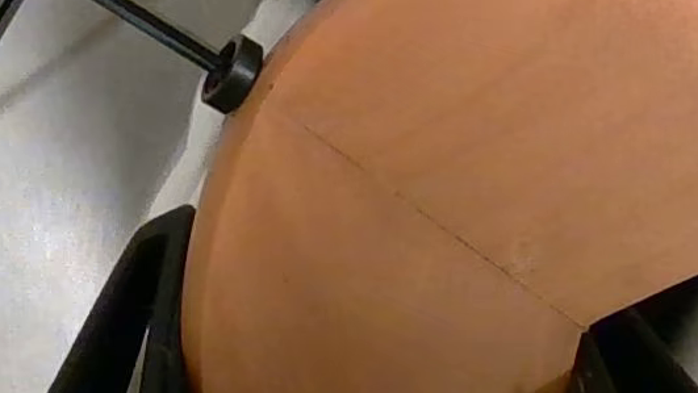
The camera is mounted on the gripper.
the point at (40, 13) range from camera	39.8 cm.
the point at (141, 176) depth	42.1 cm.
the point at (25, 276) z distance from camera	41.8 cm.
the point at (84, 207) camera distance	41.8 cm.
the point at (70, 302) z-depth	42.6 cm.
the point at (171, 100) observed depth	41.6 cm.
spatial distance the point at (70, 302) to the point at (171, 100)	11.6 cm.
